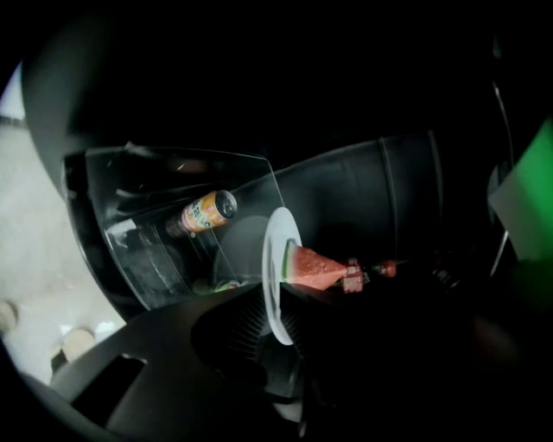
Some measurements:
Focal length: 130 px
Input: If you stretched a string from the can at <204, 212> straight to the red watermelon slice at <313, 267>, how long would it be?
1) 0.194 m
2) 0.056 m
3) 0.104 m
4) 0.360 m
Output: 1
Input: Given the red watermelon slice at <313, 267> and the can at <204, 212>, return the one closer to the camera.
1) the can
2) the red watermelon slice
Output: 2
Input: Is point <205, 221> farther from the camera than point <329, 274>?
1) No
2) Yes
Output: 2
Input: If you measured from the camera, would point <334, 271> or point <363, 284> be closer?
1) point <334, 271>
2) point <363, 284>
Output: 1
